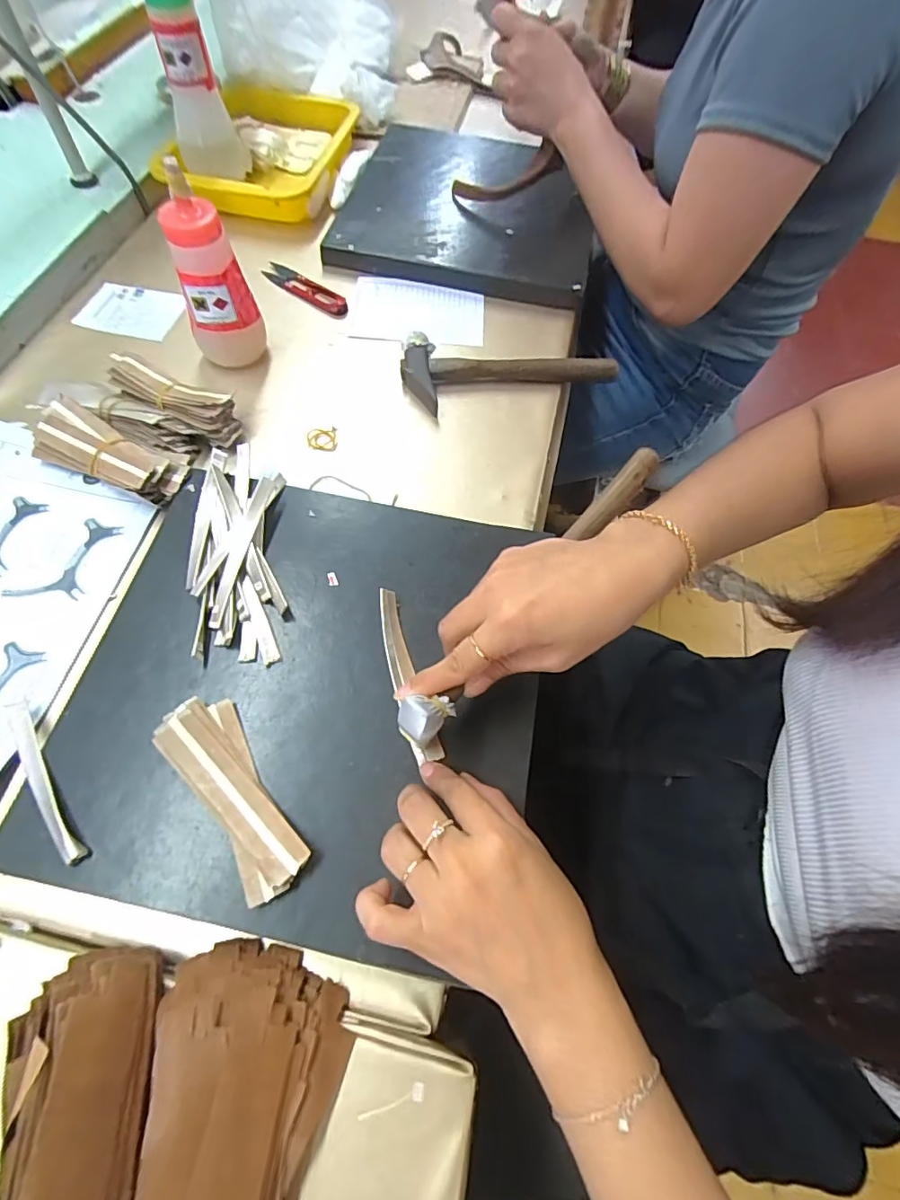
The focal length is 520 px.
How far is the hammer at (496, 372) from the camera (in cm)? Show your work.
Edges: (403, 348), (617, 375)
Real span across the view ~ 21.1 cm
Span in pixels = sqrt((617 - 403)**2 + (375 - 348)**2) = 216 px
Depth = focal length * real span / span in pixels = 520 * 21.1 / 216 = 50.8 cm
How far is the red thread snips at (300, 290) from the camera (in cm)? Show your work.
Edges: (264, 270), (347, 314)
Real span across the view ~ 10.3 cm
Span in pixels = sqrt((347 - 264)**2 + (314 - 270)**2) = 94 px
Depth = focal length * real span / span in pixels = 520 * 10.3 / 94 = 57.0 cm
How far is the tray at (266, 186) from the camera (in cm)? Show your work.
Edges: (152, 158), (331, 193)
Real span across the view ~ 23.2 cm
Span in pixels = sqrt((331 - 152)**2 + (193 - 158)**2) = 182 px
Depth = focal length * real span / span in pixels = 520 * 23.2 / 182 = 66.3 cm
